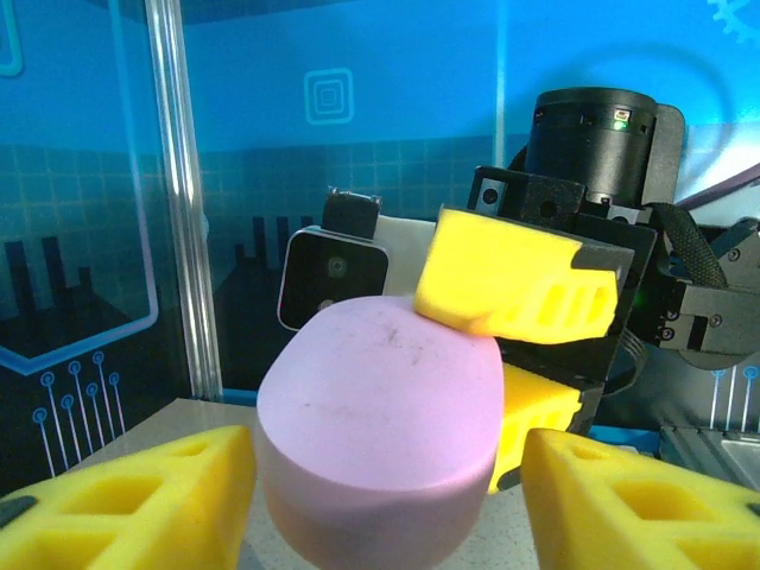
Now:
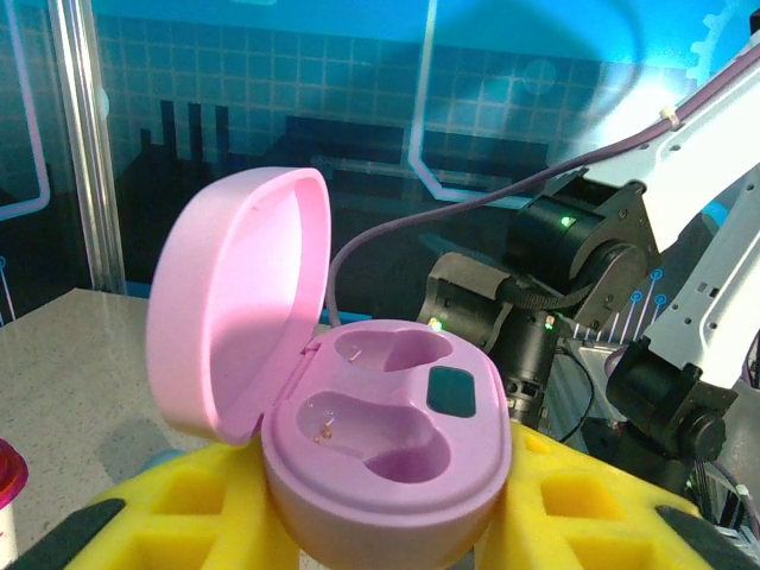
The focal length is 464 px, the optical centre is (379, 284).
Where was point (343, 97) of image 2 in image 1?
[421, 195]
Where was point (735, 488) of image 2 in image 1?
out of view
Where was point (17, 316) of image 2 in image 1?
[126, 429]
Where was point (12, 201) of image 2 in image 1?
[127, 321]
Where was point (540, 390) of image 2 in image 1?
moved
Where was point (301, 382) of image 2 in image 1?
moved
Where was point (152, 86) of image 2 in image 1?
[245, 206]
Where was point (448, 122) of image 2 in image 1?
hidden
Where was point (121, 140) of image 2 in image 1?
[219, 257]
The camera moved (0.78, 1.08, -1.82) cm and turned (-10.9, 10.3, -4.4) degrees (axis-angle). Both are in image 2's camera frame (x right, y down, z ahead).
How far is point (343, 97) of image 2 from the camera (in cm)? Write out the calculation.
In image 1: (421, 195)
Lens distortion: small
Without the rotation = (421, 195) rotated by (10.9, -10.3, 4.4) degrees = (348, 99)
Parallax in x = 348 - 343 = 5 px, too small to triangulate
Depth by eye ~ 65.3 cm
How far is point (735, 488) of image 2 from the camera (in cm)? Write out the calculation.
In image 1: out of view, so can't triangulate
Depth by eye ~ 44.7 cm
